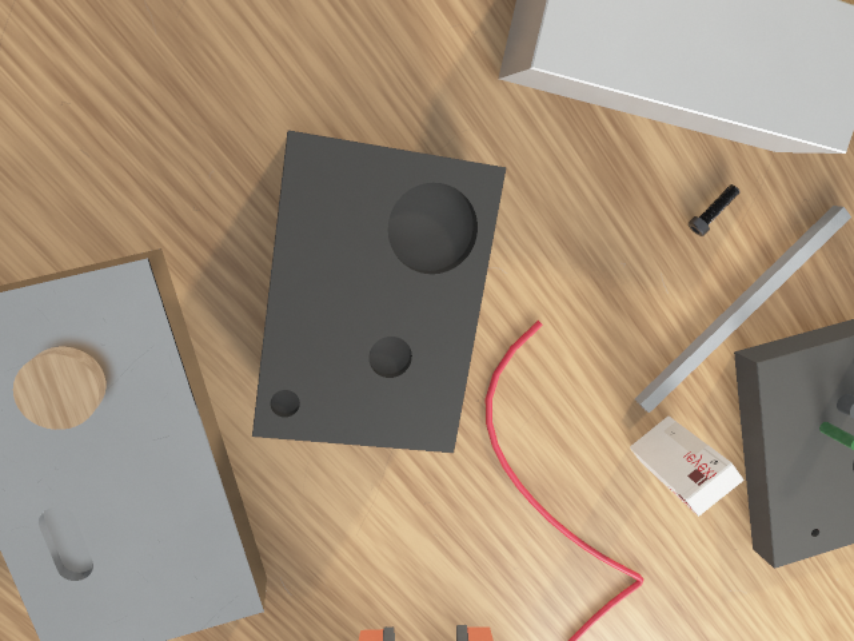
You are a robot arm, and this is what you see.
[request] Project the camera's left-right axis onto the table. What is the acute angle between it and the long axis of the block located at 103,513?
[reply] Around 78°
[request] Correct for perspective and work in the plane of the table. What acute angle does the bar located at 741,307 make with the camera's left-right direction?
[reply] Around 44°
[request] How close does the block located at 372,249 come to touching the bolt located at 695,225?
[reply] Around 6 inches
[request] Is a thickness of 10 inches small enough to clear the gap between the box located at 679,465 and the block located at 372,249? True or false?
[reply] False
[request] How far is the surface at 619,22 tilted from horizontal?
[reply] Around 0°
